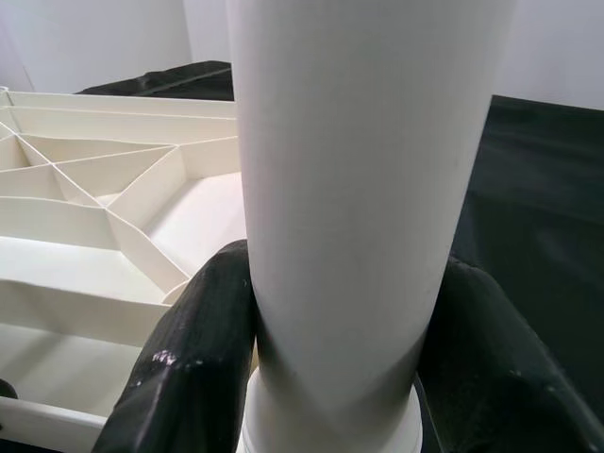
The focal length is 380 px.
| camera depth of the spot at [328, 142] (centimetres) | 5 |
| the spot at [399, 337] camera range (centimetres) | 6 |
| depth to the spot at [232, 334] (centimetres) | 6 |
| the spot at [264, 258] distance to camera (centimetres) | 6 |
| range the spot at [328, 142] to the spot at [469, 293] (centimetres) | 4 |
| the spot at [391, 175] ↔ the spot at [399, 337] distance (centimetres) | 3 |
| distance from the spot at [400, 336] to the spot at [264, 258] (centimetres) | 3 |
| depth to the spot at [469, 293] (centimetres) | 7 |
